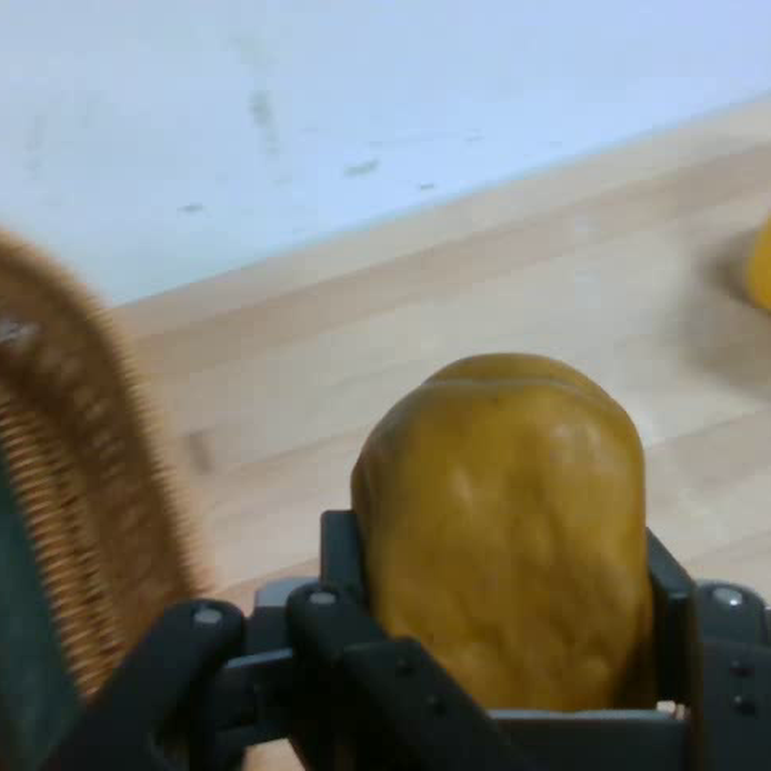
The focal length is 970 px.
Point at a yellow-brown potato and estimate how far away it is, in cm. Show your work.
Location: (503, 532)
Edge pixels: (363, 541), (644, 527)
Apparent size = sqrt((644 - 363)^2 + (541 - 527)^2) = 281 px
Actual size: about 4.3 cm
Depth = focal length * actual size / apparent size = 970 * 4.3 / 281 = 14.8 cm
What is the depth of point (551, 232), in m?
0.451
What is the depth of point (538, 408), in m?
0.150
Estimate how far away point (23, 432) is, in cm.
40.9
